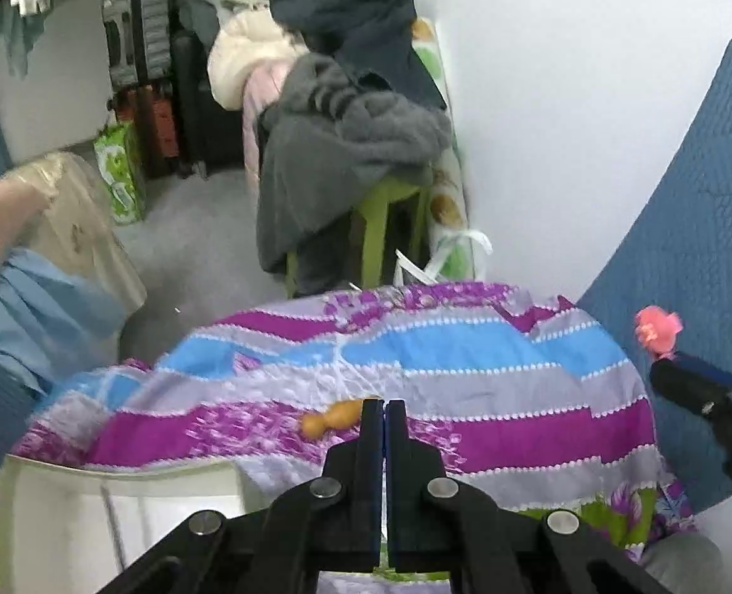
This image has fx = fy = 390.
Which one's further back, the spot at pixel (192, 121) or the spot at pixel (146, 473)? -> the spot at pixel (192, 121)
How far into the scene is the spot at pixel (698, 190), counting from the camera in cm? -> 29.7 cm
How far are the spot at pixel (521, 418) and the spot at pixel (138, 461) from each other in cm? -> 41.8 cm
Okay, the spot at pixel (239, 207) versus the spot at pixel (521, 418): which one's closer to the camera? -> the spot at pixel (521, 418)
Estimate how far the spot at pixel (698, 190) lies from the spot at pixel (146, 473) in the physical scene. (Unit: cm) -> 58.9 cm
